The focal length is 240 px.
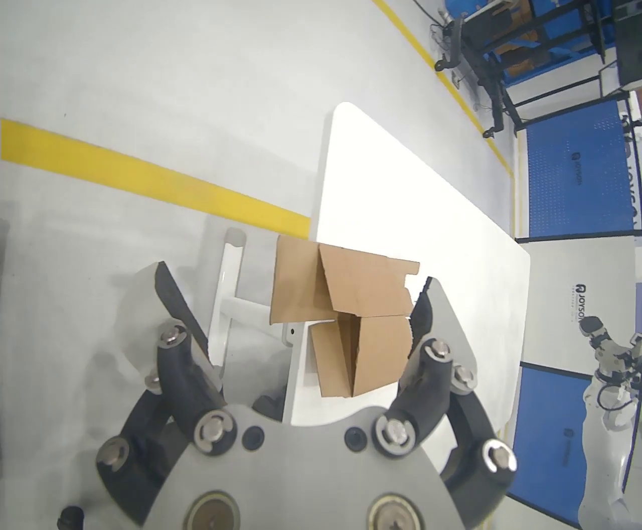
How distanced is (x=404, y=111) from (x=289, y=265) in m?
1.673

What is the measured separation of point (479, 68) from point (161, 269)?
283.7cm

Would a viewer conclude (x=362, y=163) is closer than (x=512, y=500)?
Yes

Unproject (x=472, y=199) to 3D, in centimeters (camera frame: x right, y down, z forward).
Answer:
(144.5, -60.9, 203.6)

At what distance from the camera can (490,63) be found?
193.4cm

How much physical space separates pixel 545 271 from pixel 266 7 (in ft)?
11.514

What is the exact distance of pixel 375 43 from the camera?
4.202 ft

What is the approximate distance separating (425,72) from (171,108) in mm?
1771

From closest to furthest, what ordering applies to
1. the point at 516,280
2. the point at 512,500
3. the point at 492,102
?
the point at 516,280, the point at 492,102, the point at 512,500

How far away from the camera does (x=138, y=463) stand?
0.061 meters

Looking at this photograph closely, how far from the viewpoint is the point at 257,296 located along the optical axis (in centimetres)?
86.8

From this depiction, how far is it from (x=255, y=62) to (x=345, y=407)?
1.130 meters

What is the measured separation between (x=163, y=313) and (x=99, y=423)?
2.706 ft

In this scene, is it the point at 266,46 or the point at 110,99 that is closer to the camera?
the point at 110,99

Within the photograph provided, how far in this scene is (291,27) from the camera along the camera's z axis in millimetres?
955

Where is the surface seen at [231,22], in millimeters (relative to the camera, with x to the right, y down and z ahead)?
(-271, -894, 809)

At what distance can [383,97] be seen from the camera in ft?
4.305

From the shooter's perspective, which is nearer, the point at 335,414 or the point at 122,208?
the point at 335,414

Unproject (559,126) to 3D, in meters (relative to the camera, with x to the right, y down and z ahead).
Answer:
(3.052, -1.729, 2.601)

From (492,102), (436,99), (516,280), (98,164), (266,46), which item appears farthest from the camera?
(492,102)

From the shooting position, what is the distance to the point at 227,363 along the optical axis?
793 mm

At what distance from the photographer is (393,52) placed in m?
1.376

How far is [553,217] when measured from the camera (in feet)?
8.437
